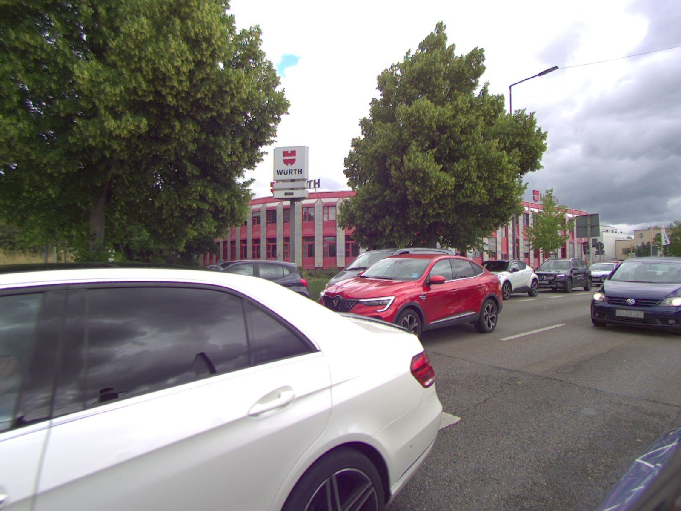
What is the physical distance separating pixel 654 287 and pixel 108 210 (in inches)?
538

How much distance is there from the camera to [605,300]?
9.45 m

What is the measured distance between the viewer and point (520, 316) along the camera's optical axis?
10915 mm

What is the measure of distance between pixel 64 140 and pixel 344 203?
13.6 metres

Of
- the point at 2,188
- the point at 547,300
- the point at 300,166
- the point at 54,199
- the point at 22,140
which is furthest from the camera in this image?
the point at 300,166

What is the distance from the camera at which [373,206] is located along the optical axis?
19.0m

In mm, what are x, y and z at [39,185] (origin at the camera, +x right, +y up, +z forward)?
(-8518, 1907, 11368)

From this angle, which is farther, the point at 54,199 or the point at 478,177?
the point at 478,177

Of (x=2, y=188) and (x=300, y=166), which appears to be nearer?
(x=2, y=188)

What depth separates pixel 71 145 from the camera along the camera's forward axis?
9.84 meters

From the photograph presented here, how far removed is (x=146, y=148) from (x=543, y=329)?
919 centimetres

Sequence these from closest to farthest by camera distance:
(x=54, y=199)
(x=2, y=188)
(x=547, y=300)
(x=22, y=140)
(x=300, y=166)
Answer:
(x=22, y=140), (x=2, y=188), (x=54, y=199), (x=547, y=300), (x=300, y=166)

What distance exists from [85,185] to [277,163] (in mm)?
16938

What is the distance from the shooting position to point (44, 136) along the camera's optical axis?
10.0 meters

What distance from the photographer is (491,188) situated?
18.0 m

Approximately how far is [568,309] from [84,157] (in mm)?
13829

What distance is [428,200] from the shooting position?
16.4 m

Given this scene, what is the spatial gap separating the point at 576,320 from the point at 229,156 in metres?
9.54

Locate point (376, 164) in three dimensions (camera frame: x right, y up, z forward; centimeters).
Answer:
(167, 415, 2018)

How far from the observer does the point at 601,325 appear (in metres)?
9.64

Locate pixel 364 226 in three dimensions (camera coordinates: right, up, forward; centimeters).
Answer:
(116, 135, 2084)

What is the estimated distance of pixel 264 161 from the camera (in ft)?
39.8

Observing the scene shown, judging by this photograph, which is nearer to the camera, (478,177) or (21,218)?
(21,218)
